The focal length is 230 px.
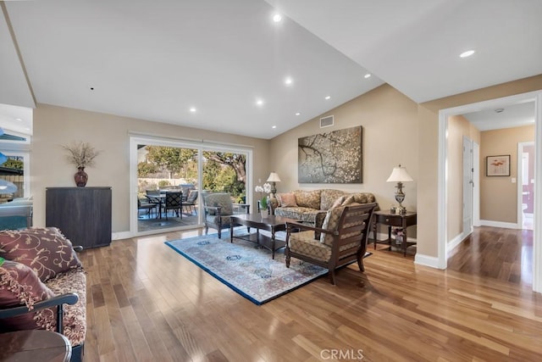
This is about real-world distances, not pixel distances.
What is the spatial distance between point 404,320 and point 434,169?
2263 mm

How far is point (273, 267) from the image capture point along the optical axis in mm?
3268

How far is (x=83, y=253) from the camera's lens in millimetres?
3975

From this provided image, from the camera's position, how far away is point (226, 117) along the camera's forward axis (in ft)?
18.3

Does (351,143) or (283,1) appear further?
(351,143)

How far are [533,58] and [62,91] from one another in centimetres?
639

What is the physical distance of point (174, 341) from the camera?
5.97 ft

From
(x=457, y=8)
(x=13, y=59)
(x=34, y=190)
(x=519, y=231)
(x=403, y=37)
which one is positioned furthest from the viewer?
(x=519, y=231)

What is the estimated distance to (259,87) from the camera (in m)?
4.38

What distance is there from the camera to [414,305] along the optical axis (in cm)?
233

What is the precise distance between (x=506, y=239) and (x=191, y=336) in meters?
6.26

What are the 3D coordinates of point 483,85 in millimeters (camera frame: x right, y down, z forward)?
(2679, -1208, 2875)

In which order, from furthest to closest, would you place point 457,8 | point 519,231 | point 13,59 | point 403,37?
point 519,231 → point 13,59 → point 403,37 → point 457,8

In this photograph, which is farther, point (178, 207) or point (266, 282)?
point (178, 207)

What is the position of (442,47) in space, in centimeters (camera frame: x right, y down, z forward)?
(171, -133, 227)

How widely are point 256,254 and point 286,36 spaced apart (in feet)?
10.8

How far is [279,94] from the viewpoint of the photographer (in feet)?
15.5

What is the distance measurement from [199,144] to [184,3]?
389 cm

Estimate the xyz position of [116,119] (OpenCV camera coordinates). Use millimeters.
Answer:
(-3309, -1306, 4875)

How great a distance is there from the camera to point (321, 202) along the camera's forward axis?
18.9ft

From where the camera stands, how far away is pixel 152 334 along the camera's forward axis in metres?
1.90

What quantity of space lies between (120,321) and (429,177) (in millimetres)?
4187

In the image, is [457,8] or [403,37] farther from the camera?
[403,37]
